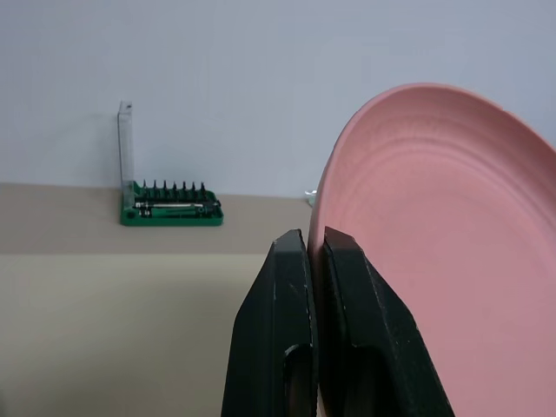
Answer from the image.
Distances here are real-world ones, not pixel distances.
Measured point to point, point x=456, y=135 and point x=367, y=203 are 7 cm apart.
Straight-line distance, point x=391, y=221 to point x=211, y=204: 47 cm.
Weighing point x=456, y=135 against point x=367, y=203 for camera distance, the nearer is point x=367, y=203.
